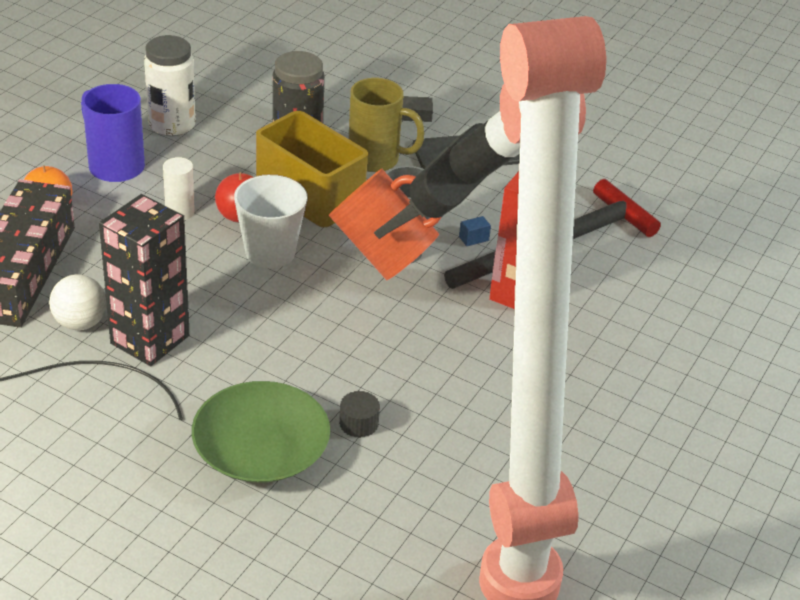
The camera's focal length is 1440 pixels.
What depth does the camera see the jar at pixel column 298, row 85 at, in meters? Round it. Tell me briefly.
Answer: Approximately 2.0 meters.
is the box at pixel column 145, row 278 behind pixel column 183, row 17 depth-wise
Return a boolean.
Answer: false
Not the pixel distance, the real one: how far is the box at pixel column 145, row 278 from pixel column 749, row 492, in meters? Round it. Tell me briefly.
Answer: Around 0.7 meters.
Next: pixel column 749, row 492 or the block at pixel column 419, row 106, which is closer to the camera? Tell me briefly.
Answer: Pixel column 749, row 492 is closest.
